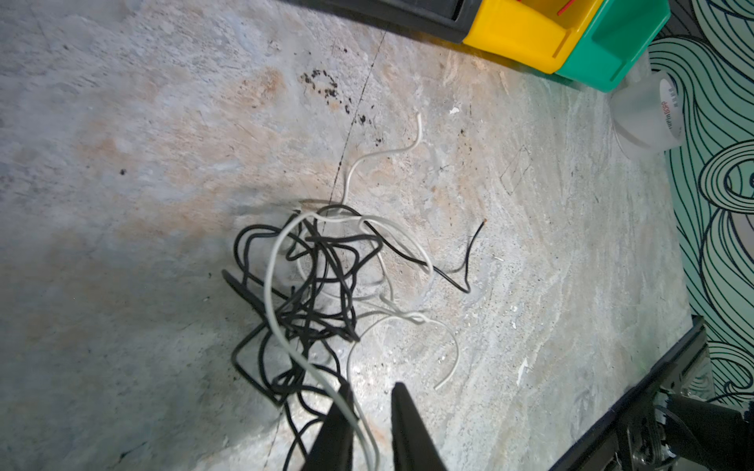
Question: Using clock directions with 12 straight ahead, is the yellow bin at pixel [532, 31] nearer 3 o'clock or 9 o'clock for someone in front of the camera facing it?
Answer: 9 o'clock

Question: Which way should the yellow bin at pixel [532, 31] slide to get farther from the centre of the photo, left or right?
Answer: right

